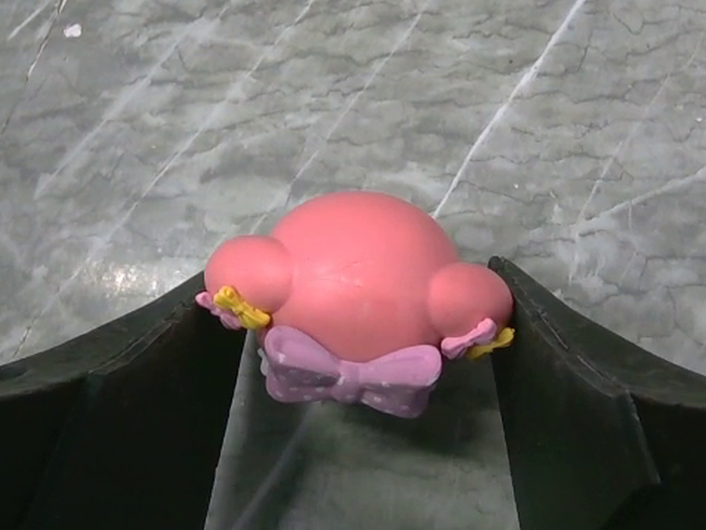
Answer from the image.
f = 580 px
Input: How far should the jaws open to grab the round pink toy near (x=360, y=293) (cm)?
Output: 4.2
Input: Determine the distance from the purple bow near (x=395, y=382) to the round pink toy near (x=360, y=293). Give it in cm.
Output: 1.6
Input: How far away from the viewer does the purple bow near (x=395, y=382) sit (cm)?
Output: 9.7
